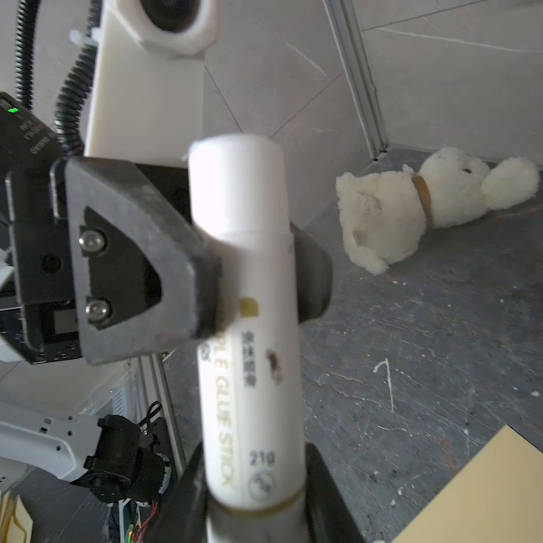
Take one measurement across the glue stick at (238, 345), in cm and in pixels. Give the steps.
True span ≈ 2.2 cm
Opposite edges: (198, 348), (299, 343)
Apparent span = √((299 - 198)² + (348 - 343)²) = 101 px
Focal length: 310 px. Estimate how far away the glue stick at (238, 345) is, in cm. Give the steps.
Distance from the camera = focal length × true span / apparent span = 310 × 2.2 / 101 = 6.8 cm
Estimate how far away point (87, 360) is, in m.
0.109
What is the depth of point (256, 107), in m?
0.647
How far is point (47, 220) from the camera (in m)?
0.114
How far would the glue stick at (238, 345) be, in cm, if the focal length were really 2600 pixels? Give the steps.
Distance from the camera = focal length × true span / apparent span = 2600 × 2.2 / 101 = 56.6 cm
